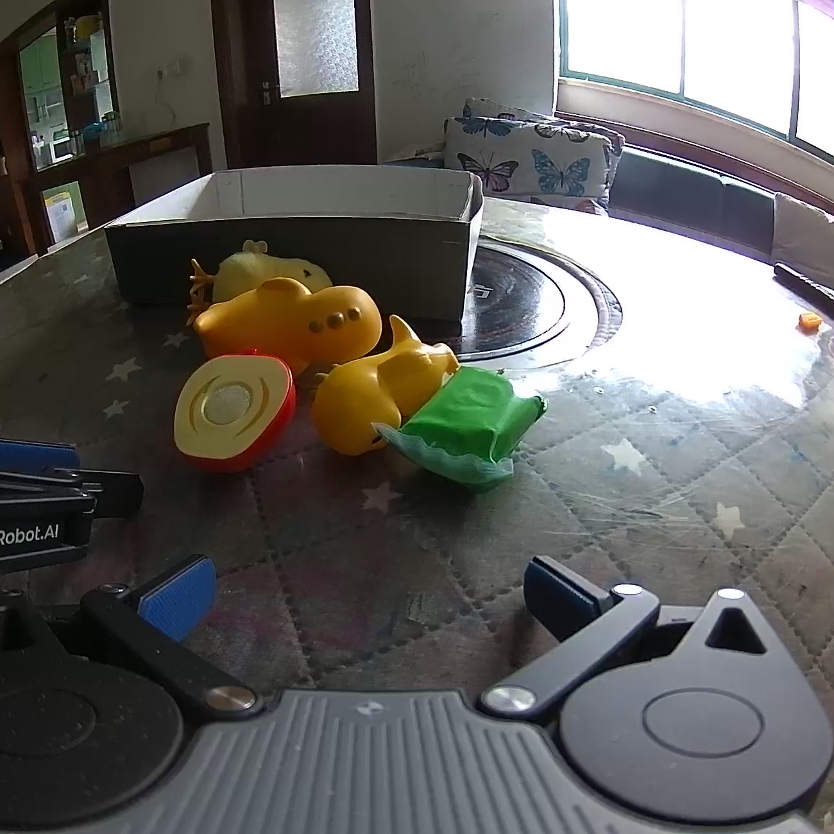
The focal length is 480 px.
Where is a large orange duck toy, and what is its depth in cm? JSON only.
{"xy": [287, 321], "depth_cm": 23.1}
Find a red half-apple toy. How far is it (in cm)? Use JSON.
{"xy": [235, 417], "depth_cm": 19.3}
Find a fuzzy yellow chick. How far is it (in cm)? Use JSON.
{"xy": [267, 267], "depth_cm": 26.7}
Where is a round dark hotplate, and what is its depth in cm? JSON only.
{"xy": [530, 302], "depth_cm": 33.7}
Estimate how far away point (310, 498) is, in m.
0.194
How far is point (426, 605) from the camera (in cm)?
15.6
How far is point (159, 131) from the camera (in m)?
2.158
